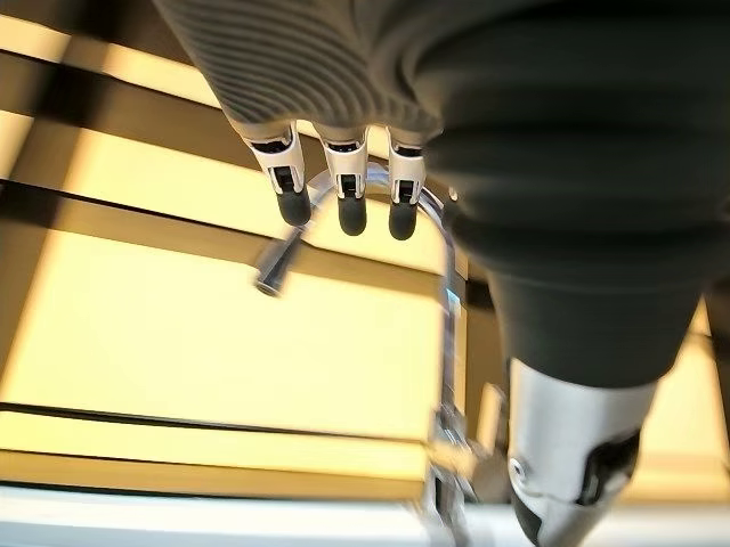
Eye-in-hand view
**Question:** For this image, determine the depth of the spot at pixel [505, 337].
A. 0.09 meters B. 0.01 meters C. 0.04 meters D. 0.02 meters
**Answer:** A. 0.09 meters

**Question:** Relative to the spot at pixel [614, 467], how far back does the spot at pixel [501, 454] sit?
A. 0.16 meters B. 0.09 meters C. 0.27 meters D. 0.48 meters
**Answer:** C. 0.27 meters

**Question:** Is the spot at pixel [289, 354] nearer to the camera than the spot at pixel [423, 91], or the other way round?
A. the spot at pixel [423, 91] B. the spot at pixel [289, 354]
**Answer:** A. the spot at pixel [423, 91]

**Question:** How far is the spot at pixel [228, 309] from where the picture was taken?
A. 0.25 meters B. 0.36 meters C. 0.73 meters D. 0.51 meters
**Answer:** D. 0.51 meters

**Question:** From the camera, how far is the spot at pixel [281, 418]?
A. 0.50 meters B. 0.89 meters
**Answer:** A. 0.50 meters

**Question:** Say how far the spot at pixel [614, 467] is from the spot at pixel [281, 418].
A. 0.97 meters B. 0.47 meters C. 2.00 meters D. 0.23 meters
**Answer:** B. 0.47 meters

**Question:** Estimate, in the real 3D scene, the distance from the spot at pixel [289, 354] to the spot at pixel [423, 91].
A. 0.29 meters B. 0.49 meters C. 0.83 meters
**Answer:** B. 0.49 meters

